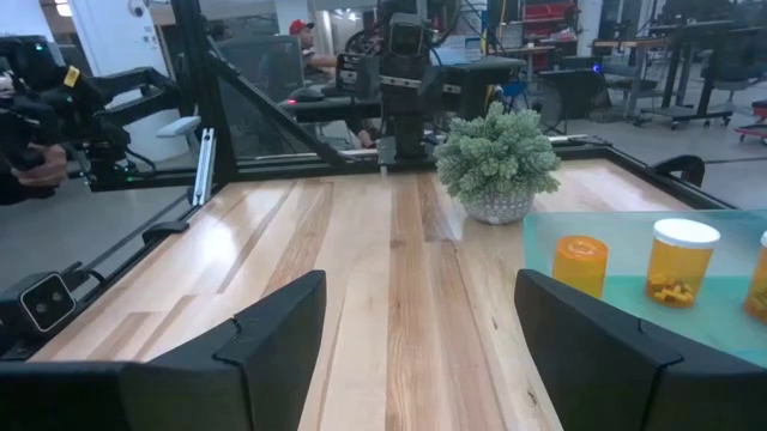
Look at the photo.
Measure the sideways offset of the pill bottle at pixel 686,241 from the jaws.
24 centimetres to the right
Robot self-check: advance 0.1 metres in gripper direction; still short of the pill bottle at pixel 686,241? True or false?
true
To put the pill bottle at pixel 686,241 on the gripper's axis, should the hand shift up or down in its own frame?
down
